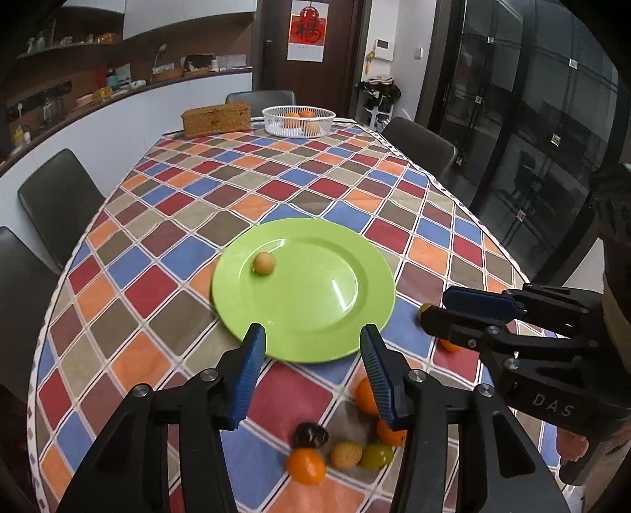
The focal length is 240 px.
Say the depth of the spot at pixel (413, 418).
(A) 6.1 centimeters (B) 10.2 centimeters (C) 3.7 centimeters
A
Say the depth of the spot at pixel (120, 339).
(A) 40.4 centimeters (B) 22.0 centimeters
B
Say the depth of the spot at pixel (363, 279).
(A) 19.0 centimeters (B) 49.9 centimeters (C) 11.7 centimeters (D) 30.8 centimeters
D
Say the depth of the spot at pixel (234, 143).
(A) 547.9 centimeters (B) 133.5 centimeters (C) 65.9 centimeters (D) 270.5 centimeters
C
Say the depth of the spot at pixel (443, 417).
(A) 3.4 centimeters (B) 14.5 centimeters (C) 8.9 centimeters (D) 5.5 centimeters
D
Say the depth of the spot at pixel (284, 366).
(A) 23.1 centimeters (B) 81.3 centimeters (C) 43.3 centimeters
A
